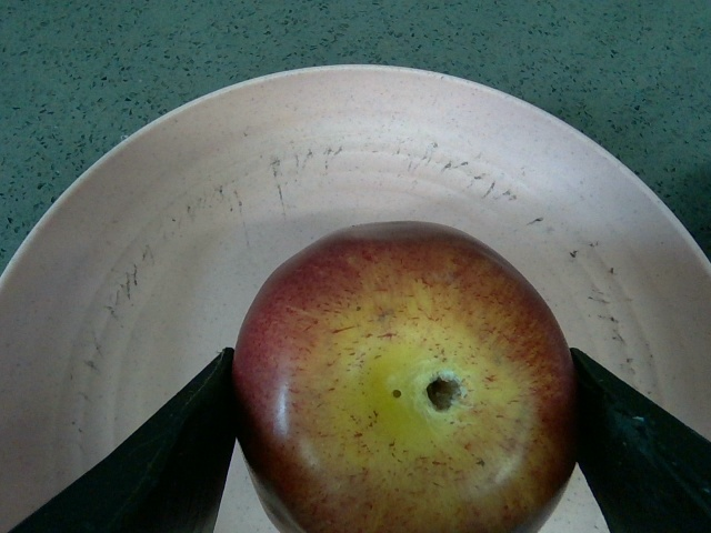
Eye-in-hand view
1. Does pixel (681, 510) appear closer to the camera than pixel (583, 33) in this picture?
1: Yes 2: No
1
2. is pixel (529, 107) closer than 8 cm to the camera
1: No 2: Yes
1
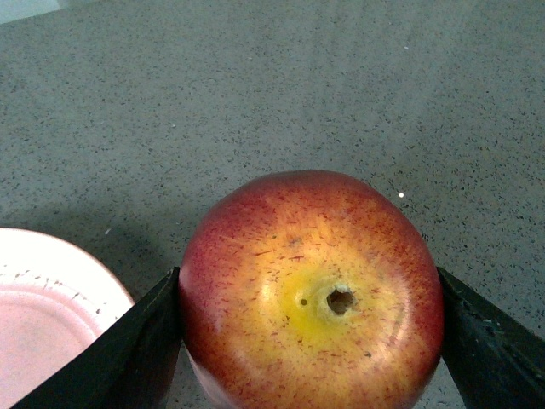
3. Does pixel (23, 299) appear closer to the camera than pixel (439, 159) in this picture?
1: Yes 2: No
1
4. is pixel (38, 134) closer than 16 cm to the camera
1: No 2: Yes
1
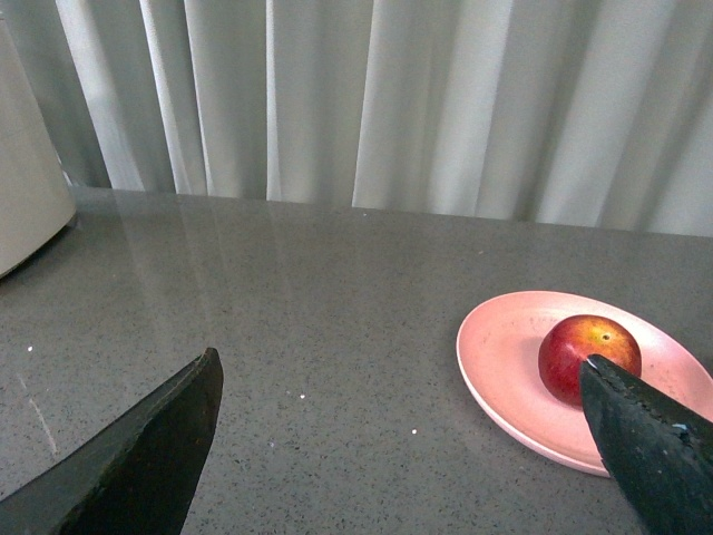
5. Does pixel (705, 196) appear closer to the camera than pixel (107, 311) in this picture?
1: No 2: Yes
1
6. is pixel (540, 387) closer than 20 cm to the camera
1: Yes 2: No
2
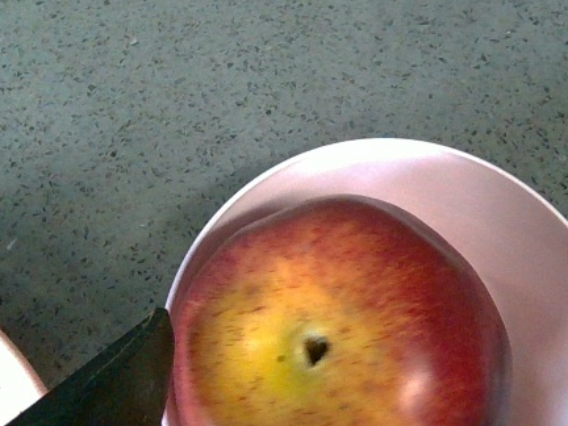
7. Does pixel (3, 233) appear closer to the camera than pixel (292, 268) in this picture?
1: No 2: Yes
1
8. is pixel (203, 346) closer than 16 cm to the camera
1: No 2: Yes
2
